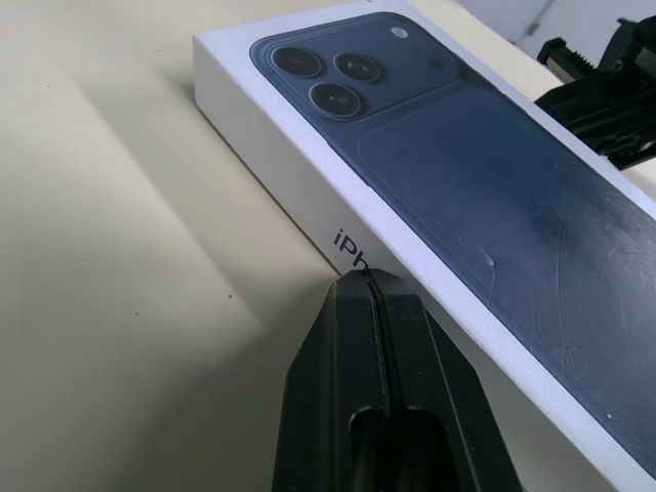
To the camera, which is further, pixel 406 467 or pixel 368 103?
pixel 368 103

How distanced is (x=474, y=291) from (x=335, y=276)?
0.041 metres

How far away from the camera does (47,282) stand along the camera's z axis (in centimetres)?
8.8

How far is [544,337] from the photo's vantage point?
0.284 feet

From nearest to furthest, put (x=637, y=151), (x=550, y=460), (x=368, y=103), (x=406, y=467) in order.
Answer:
1. (x=406, y=467)
2. (x=550, y=460)
3. (x=368, y=103)
4. (x=637, y=151)

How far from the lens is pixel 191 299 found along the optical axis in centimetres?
9.7

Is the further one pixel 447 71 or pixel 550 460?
pixel 447 71

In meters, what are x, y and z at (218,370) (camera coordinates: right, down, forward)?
(-0.024, 0.027, 0.090)

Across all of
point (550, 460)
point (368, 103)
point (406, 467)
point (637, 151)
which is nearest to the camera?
point (406, 467)

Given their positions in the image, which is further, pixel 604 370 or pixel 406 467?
pixel 604 370

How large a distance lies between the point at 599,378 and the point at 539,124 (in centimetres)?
9.1

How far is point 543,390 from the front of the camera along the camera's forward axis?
79 millimetres

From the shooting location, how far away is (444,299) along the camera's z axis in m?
0.086

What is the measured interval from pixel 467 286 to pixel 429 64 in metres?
0.084

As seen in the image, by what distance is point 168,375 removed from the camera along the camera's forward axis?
86 mm

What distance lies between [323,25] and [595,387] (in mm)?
129

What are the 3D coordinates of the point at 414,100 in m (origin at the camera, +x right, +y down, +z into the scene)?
(0.026, -0.044, 0.123)

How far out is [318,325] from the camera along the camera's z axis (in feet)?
0.238

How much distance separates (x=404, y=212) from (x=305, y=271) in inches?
1.31

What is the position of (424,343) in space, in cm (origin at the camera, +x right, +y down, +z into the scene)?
(1.6, 1.6, 6.6)

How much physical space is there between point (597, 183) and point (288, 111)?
98 millimetres

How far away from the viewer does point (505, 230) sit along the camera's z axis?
0.103 meters

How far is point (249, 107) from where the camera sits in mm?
109
